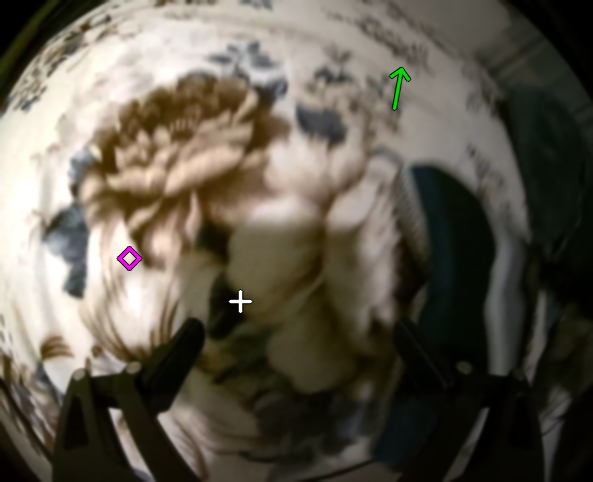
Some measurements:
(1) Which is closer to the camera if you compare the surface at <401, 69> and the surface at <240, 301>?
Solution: the surface at <240, 301>
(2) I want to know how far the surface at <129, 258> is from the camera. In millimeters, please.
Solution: ~133mm
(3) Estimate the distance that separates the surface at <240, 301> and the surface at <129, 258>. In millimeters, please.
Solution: ~89mm
